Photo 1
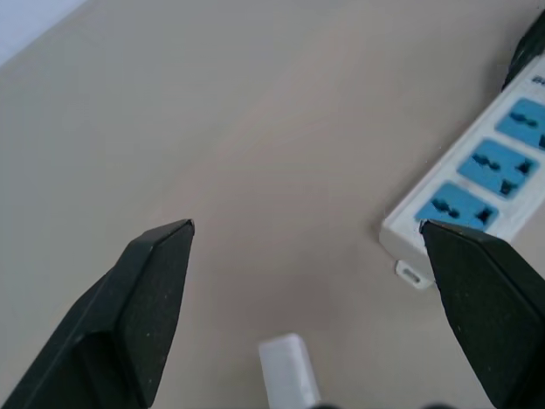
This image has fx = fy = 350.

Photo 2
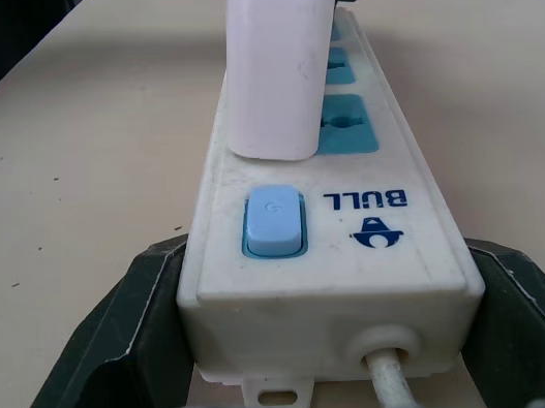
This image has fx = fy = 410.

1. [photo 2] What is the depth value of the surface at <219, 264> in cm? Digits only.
7
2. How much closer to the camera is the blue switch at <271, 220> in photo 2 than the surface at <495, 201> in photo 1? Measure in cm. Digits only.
14
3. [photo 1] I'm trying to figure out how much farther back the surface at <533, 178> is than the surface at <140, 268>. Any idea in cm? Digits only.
15
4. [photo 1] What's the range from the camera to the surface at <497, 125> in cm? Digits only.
24
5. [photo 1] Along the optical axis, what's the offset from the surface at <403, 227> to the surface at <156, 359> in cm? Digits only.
-15
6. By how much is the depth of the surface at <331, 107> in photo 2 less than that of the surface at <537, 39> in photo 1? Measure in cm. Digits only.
15
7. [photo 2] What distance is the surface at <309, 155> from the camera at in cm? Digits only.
10
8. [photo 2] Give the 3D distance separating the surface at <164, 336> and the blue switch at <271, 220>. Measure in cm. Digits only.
3
